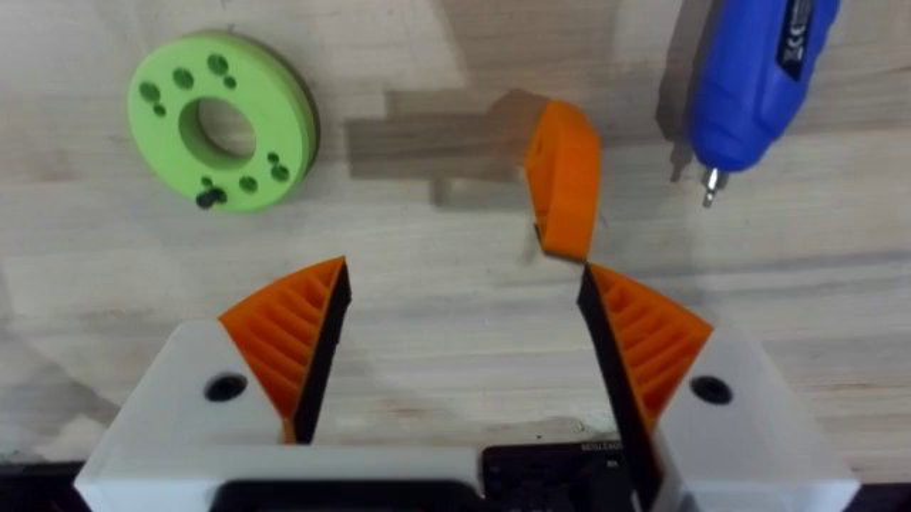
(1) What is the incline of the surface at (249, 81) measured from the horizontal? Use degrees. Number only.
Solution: 1
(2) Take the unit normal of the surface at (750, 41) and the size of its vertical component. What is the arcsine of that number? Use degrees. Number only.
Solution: 61
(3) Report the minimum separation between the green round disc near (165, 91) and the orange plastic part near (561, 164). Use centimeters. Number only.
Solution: 10.8
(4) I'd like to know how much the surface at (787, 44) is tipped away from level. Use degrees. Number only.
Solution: 13
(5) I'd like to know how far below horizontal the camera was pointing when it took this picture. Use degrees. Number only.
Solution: 58
